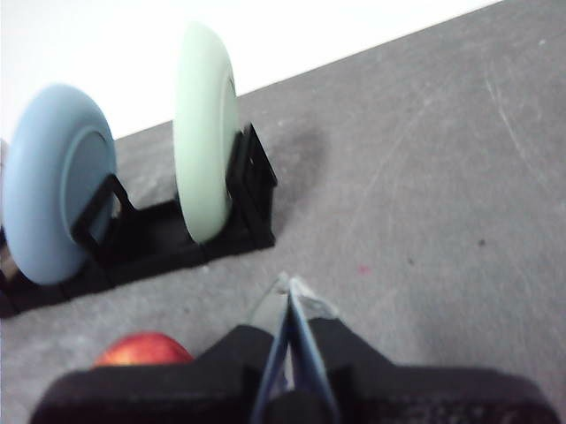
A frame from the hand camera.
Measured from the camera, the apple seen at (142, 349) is 10 inches away.
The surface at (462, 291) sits 11 inches from the camera.
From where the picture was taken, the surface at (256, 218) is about 15 inches away.
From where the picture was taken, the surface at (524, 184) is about 13 inches away.
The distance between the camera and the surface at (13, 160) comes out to 12 inches.
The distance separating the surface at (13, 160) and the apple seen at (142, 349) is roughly 7 inches.
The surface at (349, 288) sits 12 inches from the camera.
